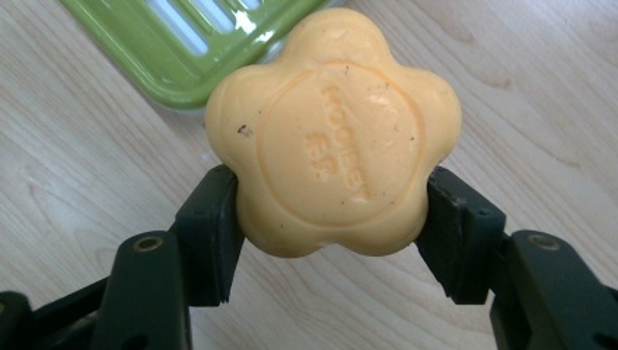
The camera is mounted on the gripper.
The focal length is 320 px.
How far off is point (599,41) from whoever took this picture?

176 millimeters

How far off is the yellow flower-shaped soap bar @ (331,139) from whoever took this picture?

66 millimeters

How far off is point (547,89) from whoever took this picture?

175 millimeters

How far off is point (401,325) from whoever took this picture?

180 millimeters

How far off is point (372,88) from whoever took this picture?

64 millimeters

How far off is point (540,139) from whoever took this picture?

175 millimeters

